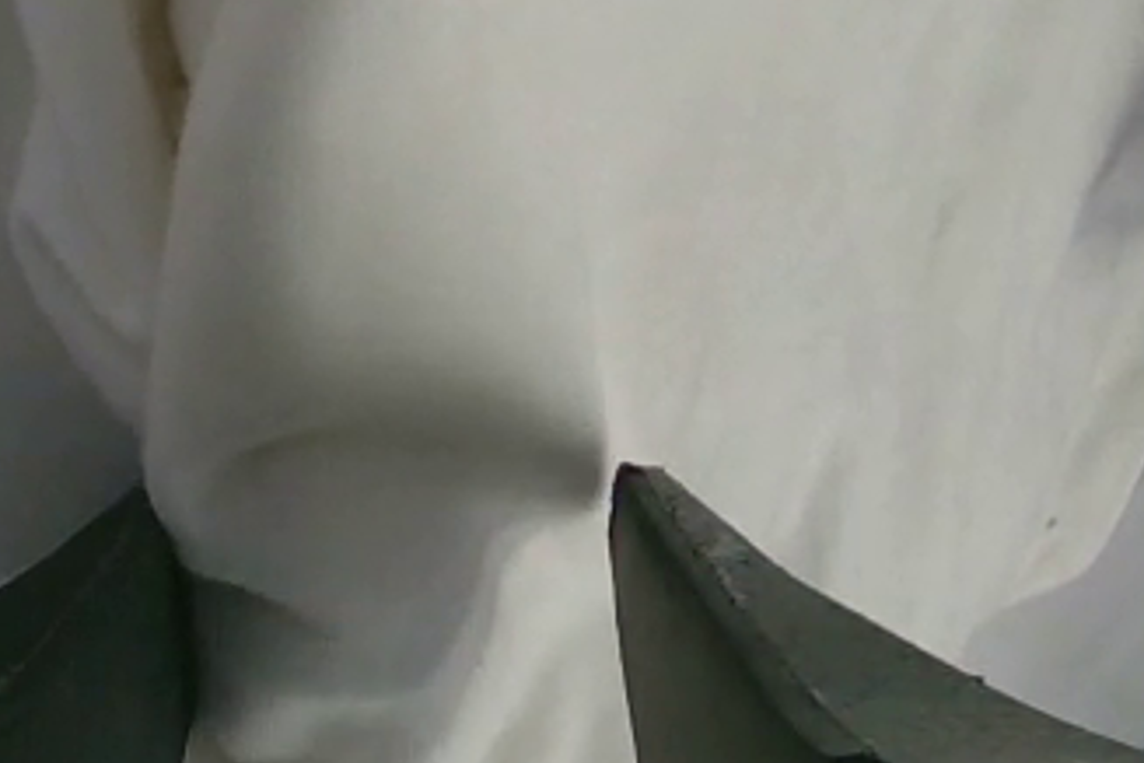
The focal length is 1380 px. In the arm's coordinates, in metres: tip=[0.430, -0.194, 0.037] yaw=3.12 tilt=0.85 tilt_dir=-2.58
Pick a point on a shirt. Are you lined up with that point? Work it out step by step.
Shirt: pixel (694, 1)
Going straight down, the gripper lands at: (407, 494)
Error right in the image ≈ 0.035 m
Error up in the image ≈ 0.049 m
Image right, in the arm's axes = (cos(yaw), sin(yaw)) = (cos(3.12), sin(3.12)) = (-1.000, 0.022)
Image up, in the arm's axes = (-sin(yaw), cos(yaw)) = (-0.022, -1.000)
Move = error right × image right + error up × image up = 0.035 × (-1.000, 0.022) + 0.049 × (-0.022, -1.000) = (-0.036, -0.048) m
Goal = tip + move = (0.430, -0.194) + (-0.036, -0.048) = (0.394, -0.242) m
Length of the move = √((-0.036)² + (-0.048)²) = 0.060 m
Lined up (within 0.02 m)? 0.060 ≥ 0.02, so no
